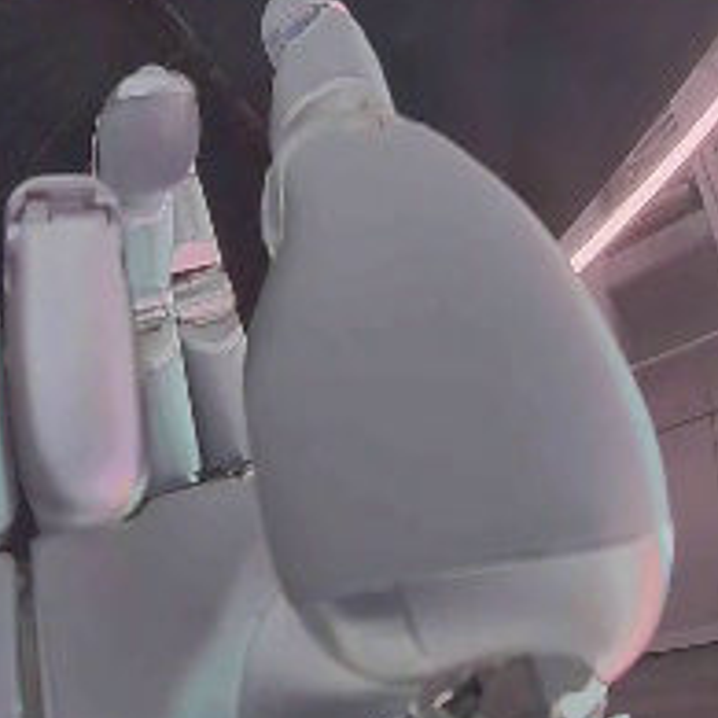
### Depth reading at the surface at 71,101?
The distance between the lens and the surface at 71,101 is 66.3 cm.

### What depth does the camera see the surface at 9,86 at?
The depth of the surface at 9,86 is 58.5 cm.

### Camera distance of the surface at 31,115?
In this image, the depth of the surface at 31,115 is roughly 61.5 cm.

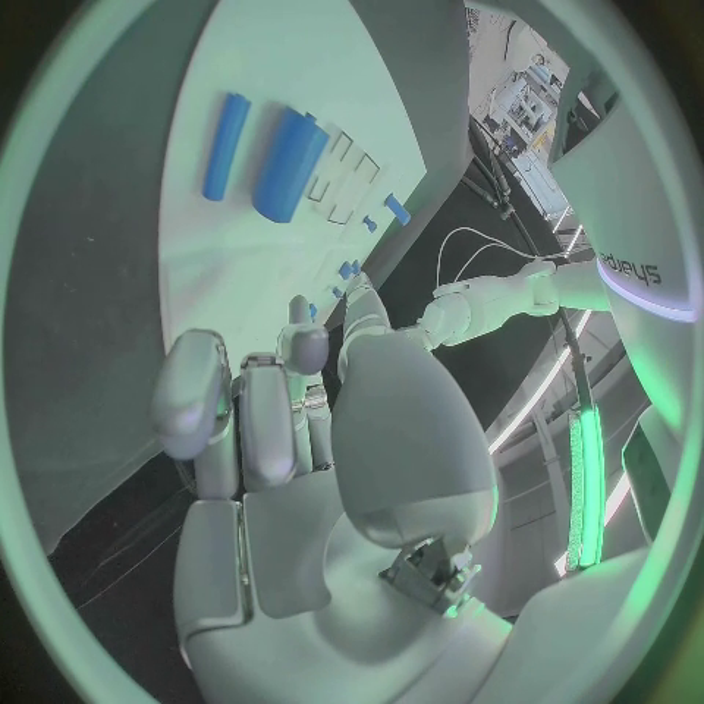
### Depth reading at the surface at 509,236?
The distance between the lens and the surface at 509,236 is 55.0 cm.

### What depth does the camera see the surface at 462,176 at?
The depth of the surface at 462,176 is 55.3 cm.

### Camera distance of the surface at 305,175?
In this image, the depth of the surface at 305,175 is roughly 11.2 cm.

